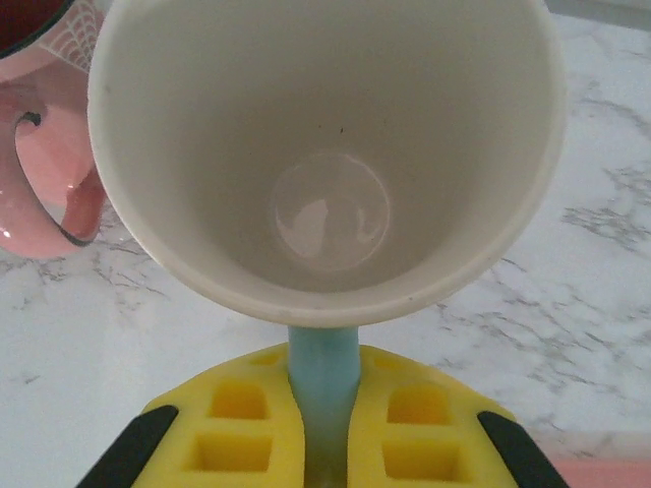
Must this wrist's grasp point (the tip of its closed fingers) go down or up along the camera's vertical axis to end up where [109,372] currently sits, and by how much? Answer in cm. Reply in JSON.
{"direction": "down", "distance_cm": 3.6}

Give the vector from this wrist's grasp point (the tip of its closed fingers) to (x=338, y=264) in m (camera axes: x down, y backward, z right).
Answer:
(-0.022, -0.034, 0.004)

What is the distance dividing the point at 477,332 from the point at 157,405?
213mm

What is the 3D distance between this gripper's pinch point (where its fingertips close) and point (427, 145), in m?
0.063

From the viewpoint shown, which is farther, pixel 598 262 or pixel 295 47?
pixel 598 262

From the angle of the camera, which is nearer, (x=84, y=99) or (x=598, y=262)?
(x=84, y=99)

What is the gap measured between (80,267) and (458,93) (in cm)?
20.3

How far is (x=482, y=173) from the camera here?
0.084 metres

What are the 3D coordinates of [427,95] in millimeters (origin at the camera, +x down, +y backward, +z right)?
(-36, -98, 26)

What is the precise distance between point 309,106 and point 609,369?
257mm

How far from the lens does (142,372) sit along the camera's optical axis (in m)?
0.201

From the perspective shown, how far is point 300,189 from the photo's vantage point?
133 mm

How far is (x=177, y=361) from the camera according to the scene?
0.206 metres

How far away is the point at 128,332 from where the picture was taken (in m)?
0.204

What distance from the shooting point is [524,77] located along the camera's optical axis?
0.072m

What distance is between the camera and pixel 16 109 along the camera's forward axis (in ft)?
0.375

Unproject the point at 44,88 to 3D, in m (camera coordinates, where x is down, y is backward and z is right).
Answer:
(-0.046, -0.119, -0.085)

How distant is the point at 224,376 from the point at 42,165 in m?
0.134

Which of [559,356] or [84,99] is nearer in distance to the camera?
[84,99]

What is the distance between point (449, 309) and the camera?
9.39 inches

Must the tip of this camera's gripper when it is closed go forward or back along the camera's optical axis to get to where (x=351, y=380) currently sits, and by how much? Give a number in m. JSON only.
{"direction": "back", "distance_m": 0.024}

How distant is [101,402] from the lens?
0.641 feet

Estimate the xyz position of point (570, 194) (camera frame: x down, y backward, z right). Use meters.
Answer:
(-0.033, -0.273, 0.170)

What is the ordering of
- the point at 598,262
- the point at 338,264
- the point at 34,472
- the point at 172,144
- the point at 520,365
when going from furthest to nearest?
the point at 598,262 → the point at 520,365 → the point at 34,472 → the point at 338,264 → the point at 172,144

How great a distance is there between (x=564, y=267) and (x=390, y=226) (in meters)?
0.190

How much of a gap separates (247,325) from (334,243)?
107mm

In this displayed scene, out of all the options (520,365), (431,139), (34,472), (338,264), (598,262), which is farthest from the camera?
(598,262)
